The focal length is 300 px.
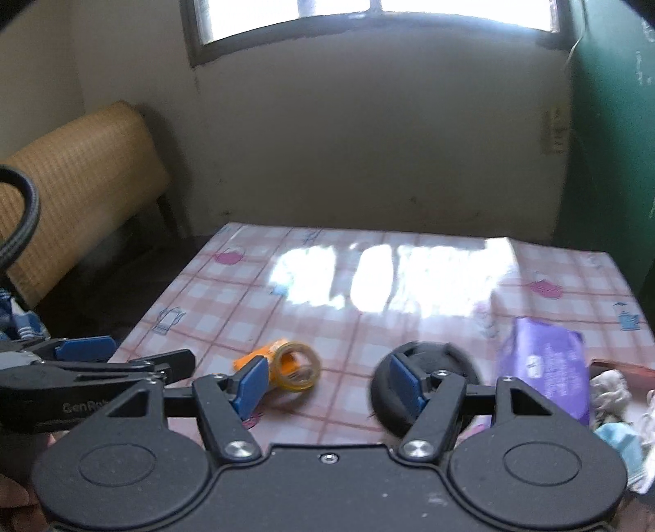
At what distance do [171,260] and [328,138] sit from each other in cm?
97.5

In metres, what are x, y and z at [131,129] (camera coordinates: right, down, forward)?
(-0.735, -0.579, 0.834)

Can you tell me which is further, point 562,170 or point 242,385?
point 562,170

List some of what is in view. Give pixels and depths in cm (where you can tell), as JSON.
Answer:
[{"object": "tape roll", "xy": [296, 366], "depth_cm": 35.2}, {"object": "green door", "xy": [610, 143]}, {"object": "purple soft pack", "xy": [546, 368], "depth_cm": 23.2}, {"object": "table", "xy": [369, 282], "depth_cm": 47.7}]

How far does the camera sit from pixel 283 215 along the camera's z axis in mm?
1257

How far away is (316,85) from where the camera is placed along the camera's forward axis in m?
0.894

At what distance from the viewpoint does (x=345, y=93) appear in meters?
0.896

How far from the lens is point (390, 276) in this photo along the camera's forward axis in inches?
19.06

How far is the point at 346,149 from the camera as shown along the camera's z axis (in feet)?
3.386

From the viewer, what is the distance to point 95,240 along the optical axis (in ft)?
2.588

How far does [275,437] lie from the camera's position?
304mm

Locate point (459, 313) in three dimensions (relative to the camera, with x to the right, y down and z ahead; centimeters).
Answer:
(18.3, 3.9, 40.4)

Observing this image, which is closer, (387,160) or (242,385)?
(242,385)

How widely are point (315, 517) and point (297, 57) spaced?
1.155 m

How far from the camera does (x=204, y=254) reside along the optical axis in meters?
0.604

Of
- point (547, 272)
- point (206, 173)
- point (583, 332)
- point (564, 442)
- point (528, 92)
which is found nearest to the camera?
point (564, 442)

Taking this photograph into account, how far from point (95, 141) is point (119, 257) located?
732 mm

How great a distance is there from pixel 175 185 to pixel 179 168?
0.095m
